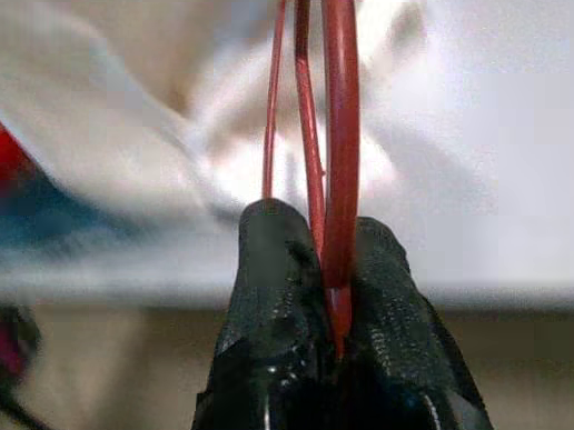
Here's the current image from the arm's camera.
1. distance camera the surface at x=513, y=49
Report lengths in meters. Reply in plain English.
The camera sees the surface at x=513, y=49 at a depth of 0.334 meters.
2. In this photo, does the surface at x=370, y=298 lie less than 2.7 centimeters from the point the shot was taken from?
No.
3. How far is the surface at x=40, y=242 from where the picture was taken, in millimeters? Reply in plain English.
The distance between the lens and the surface at x=40, y=242 is 311 millimeters.
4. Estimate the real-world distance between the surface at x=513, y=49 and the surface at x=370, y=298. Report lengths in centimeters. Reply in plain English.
The surface at x=370, y=298 lies at a distance from the surface at x=513, y=49 of about 34.1 centimeters.
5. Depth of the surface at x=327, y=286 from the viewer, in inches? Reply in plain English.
The surface at x=327, y=286 sits 2.7 inches from the camera.
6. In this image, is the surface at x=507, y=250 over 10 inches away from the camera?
No.
